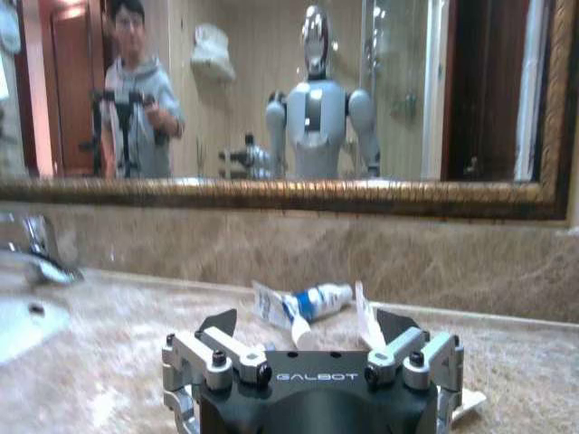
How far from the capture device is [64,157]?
2.21 meters

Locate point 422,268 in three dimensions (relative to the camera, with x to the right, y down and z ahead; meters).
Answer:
(0.241, 0.064, 0.545)

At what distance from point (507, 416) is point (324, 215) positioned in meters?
0.36

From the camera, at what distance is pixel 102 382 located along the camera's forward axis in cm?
36.5

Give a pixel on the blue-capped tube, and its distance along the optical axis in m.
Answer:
(302, 303), 0.489 m

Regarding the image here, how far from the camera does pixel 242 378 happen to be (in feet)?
0.41

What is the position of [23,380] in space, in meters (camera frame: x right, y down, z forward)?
(-0.342, 0.150, 0.370)

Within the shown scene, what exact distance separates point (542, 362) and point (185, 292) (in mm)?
612

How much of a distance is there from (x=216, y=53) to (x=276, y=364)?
2.70 m

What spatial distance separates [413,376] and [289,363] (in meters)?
0.05

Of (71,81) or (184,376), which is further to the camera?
(71,81)

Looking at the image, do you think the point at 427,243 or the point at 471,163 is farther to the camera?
the point at 471,163

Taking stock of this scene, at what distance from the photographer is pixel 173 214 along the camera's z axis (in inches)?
26.21

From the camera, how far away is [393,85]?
2455mm

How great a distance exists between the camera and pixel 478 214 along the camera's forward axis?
0.52 meters

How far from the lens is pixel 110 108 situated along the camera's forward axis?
5.176ft

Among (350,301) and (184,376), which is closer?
(184,376)

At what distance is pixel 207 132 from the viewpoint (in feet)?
8.95
